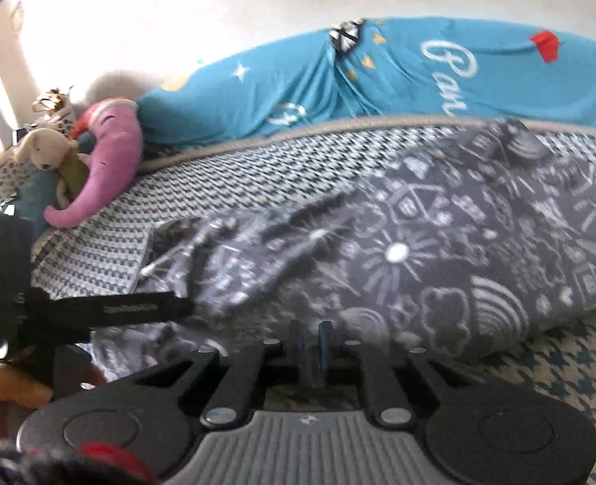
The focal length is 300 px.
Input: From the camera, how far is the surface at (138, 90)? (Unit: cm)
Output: 67.0
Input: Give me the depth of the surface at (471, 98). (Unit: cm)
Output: 35.5
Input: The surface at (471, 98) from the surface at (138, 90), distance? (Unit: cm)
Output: 80.2
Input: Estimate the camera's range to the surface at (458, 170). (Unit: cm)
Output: 21.4
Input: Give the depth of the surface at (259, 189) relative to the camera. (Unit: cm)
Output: 38.5
